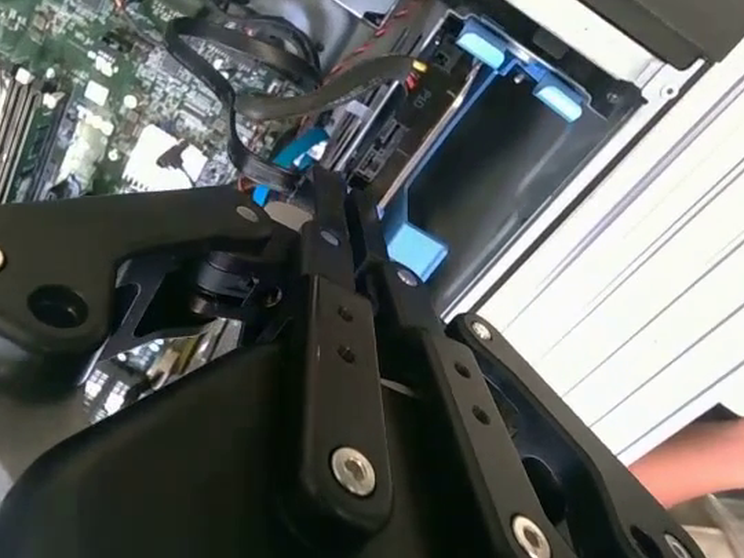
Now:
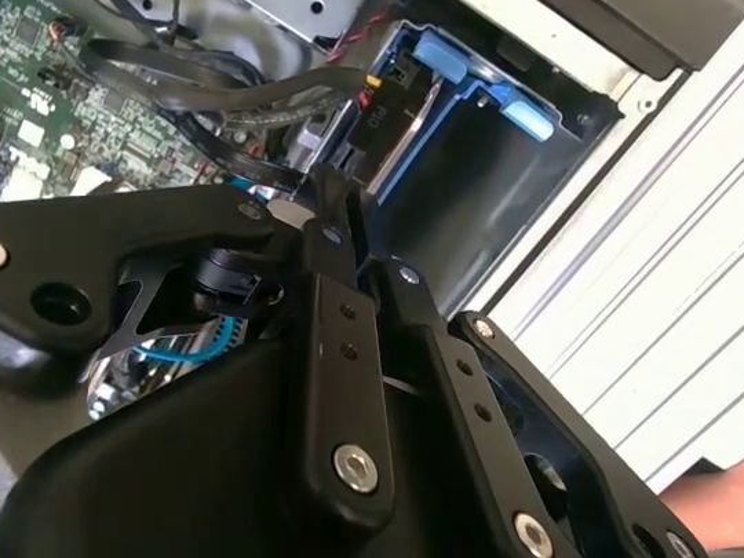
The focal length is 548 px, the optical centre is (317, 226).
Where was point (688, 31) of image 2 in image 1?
[711, 25]
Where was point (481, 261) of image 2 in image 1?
[512, 223]
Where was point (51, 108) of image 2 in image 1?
[114, 69]
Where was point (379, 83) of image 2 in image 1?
[425, 68]
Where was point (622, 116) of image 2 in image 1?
[645, 101]
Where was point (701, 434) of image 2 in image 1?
[720, 382]
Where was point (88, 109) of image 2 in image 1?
[148, 71]
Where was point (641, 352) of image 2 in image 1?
[664, 305]
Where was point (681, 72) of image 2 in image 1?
[702, 62]
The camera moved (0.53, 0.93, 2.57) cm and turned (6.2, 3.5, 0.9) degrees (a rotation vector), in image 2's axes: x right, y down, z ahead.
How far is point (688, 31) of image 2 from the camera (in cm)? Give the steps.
Match in image 1: (711, 25)
Lens distortion: small
With the camera's turn undone = (711, 25) rotated by (-6.2, -3.5, -0.9) degrees = (648, 91)
Shift in y = 91 − 31 = 60 px
Pixels from centre = 91 − 226 = -135 px
Depth = (focal length × move down − pixels from centre × move ahead) ÷ shift = (548 × 0.93 − (-135) × 2.57) ÷ 60 = (509.64 − (-346.95)) ÷ 60 = 856.59 ÷ 60 = 14.3 cm
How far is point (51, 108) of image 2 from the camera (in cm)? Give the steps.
Match in image 1: (114, 69)
Lens distortion: small
With the camera's turn undone = (114, 69) rotated by (-6.2, -3.5, -0.9) degrees = (79, 132)
Shift in x = 79 − 51 = 28 px
Pixels from centre = 79 − 317 = -238 px
Depth = (focal length × move right − pixels from centre × move ahead) ÷ shift = (548 × 0.53 − (-238) × 2.57) ÷ 28 = (290.44 − (-611.66)) ÷ 28 = 902.1 ÷ 28 = 32.2 cm
